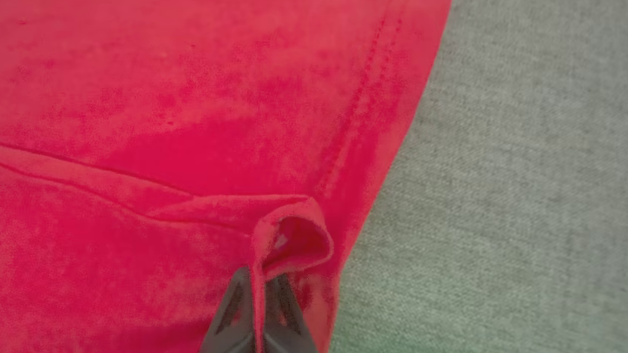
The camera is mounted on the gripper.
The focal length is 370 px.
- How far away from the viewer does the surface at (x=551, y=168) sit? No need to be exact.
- 12 cm
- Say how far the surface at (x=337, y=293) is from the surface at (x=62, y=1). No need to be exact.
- 14 cm
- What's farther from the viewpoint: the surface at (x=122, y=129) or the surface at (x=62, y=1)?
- The surface at (x=62, y=1)
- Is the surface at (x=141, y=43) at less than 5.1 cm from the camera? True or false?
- False
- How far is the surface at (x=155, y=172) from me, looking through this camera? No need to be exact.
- 10 cm
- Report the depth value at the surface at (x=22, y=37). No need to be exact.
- 12 cm
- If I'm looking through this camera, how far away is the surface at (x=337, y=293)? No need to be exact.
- 10 cm
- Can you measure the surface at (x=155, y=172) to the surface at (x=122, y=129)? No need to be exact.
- 2 cm
